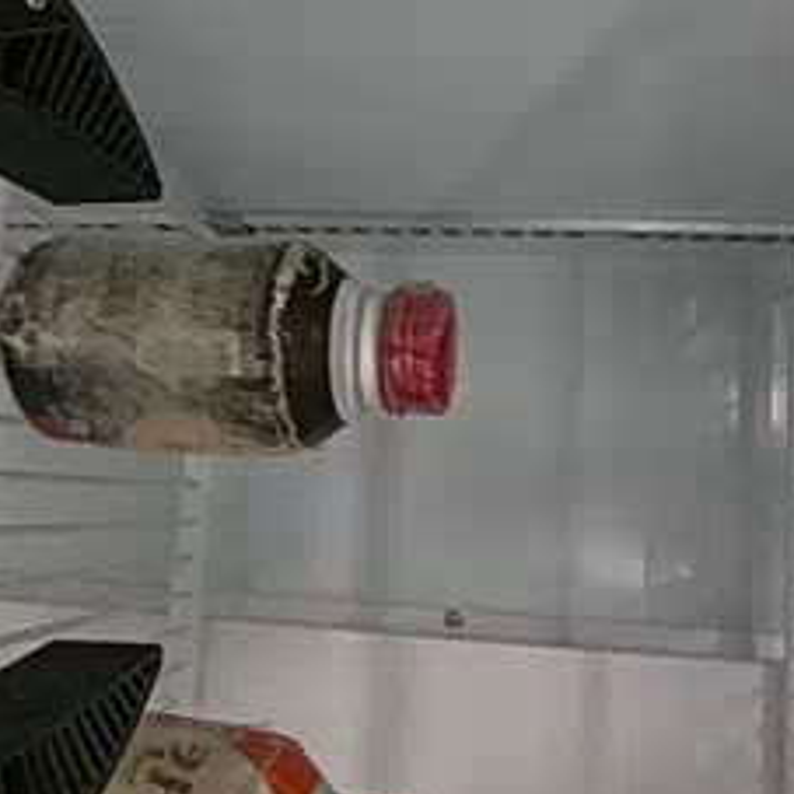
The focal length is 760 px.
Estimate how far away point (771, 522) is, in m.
0.354
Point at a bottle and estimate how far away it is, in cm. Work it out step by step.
Position in the image: (187, 344)
Endpoints: (222, 453), (230, 247)
Span in the image = sqrt((230 - 222)^2 + (453 - 247)^2) = 206 px
True span: about 5.9 cm
Depth = focal length * true span / span in the image = 760 * 5.9 / 206 = 21.8 cm
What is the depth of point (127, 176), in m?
0.169
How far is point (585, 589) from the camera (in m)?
0.363
